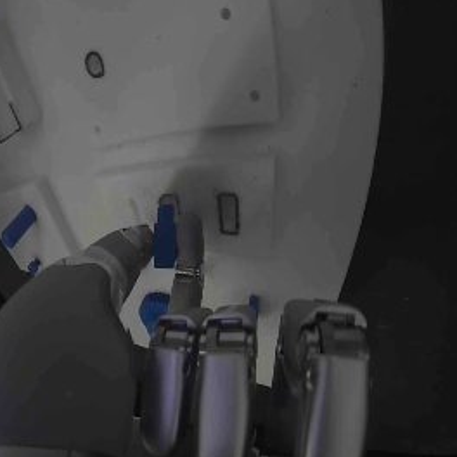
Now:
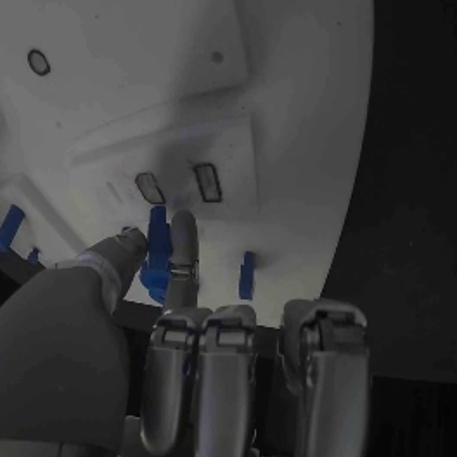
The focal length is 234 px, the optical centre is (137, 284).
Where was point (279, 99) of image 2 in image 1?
[300, 145]
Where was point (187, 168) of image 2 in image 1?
[212, 195]
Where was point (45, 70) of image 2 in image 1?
[100, 73]
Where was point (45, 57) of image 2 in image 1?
[102, 62]
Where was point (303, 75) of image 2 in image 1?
[322, 126]
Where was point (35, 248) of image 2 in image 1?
[37, 259]
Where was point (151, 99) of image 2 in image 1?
[191, 123]
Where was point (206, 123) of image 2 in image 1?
[235, 157]
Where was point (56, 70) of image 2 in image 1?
[109, 75]
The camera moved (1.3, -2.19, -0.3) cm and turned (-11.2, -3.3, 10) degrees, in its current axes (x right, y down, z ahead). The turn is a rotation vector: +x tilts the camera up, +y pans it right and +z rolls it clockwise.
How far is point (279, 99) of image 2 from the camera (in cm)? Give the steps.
Match in image 1: (300, 145)
Lens distortion: too large to triangulate
Depth by eye ≈ 7.5 cm
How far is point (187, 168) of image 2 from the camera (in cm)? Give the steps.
Match in image 1: (212, 195)
Lens distortion: too large to triangulate
Depth by eye ≈ 11.4 cm
